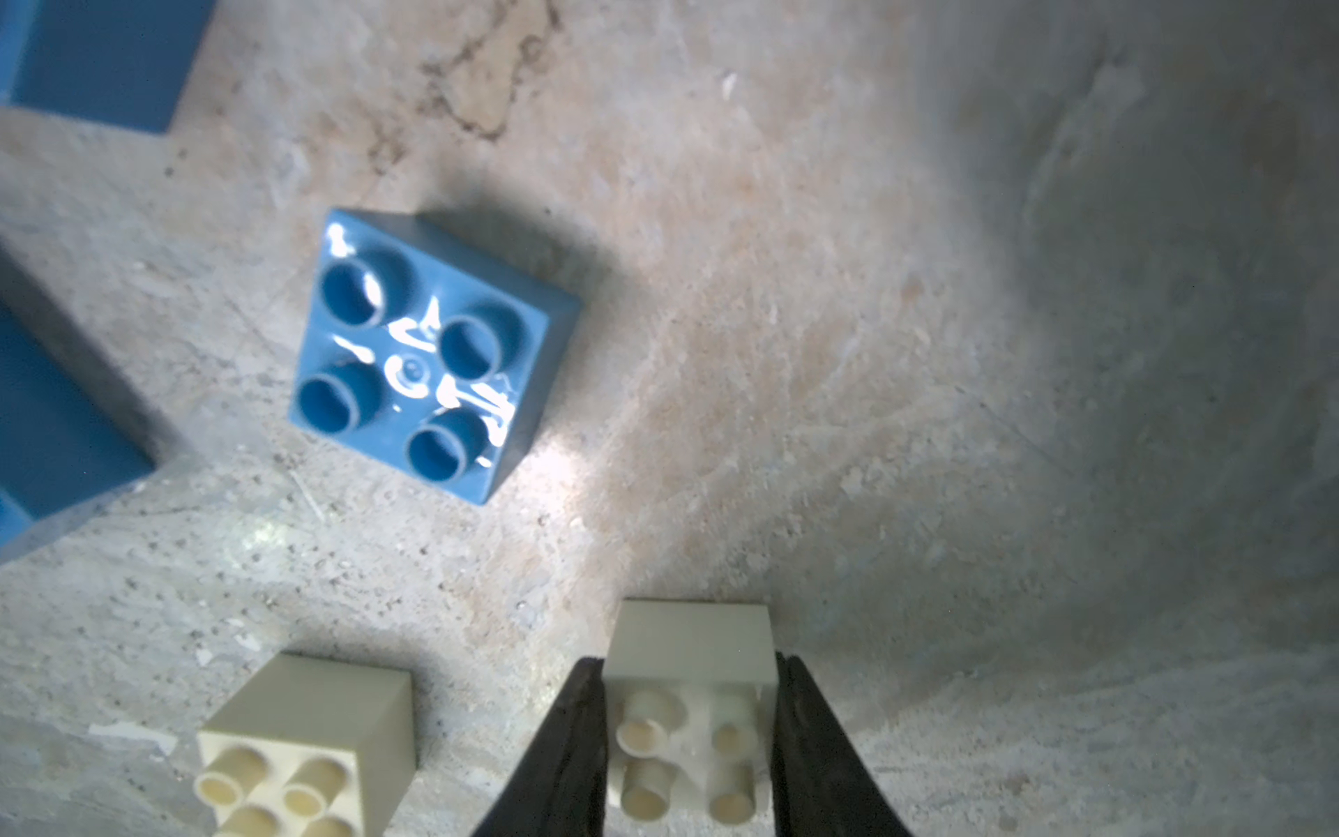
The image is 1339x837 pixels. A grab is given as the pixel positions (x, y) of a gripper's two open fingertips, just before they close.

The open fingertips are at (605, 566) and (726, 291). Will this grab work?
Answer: No

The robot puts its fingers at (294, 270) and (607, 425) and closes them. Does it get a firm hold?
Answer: Yes

